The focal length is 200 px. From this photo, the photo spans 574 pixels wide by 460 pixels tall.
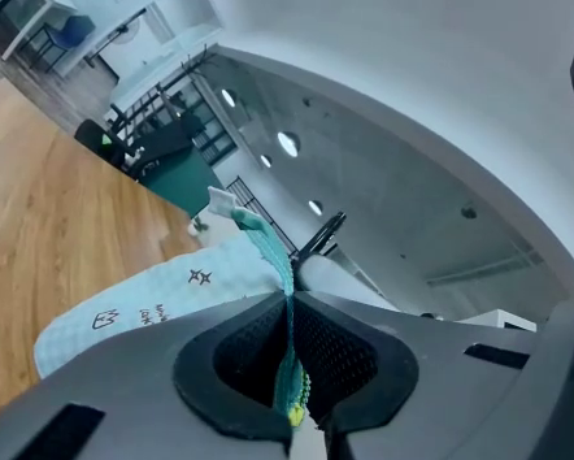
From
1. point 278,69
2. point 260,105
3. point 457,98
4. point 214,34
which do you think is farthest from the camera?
point 260,105

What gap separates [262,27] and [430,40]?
7.992ft

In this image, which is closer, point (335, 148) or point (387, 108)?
point (387, 108)

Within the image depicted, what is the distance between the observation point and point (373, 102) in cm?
111.6

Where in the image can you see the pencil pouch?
(156,304)

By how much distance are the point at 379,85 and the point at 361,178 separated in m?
3.31

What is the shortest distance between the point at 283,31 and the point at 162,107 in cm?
195.9

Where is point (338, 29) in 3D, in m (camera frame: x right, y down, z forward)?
(0.636, -2.367, 1.586)

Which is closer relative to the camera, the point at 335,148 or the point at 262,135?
the point at 335,148

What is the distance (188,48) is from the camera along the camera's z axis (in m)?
1.99

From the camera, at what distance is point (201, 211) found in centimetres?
104.3

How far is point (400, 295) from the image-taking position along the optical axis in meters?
6.51

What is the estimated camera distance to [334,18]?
1690 mm

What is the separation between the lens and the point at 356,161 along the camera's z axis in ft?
12.94

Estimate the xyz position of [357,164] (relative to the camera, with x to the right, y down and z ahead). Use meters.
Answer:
(1.562, -1.406, 4.005)

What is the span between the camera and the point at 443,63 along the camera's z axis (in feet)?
3.54

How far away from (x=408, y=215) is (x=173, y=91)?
6805 mm

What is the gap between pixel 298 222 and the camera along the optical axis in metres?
6.28
